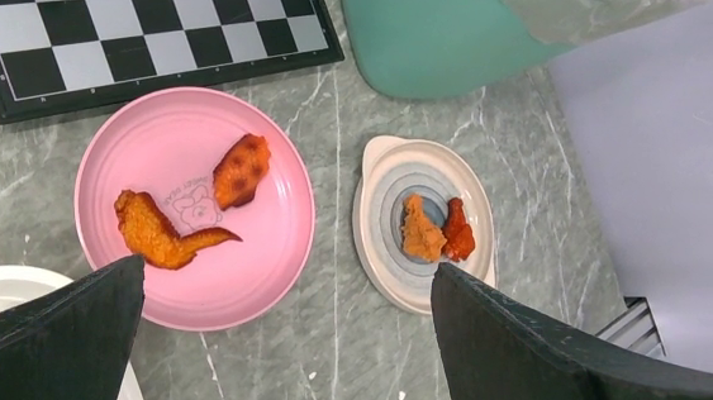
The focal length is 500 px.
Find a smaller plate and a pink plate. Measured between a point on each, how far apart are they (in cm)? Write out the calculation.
Smaller plate: pixel (399, 168), depth ≈ 53.0 cm
Pink plate: pixel (162, 144), depth ≈ 41.7 cm
Difference in the image plane ≈ 22.1 cm
Depth difference = 53.0 − 41.7 = 11.3 cm
Distance = √(difference in the image plane² + depth difference²) = √(22.1² + 11.3²) = 24.8 cm
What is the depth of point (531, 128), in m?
0.673
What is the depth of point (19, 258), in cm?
35.5
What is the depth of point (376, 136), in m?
0.537
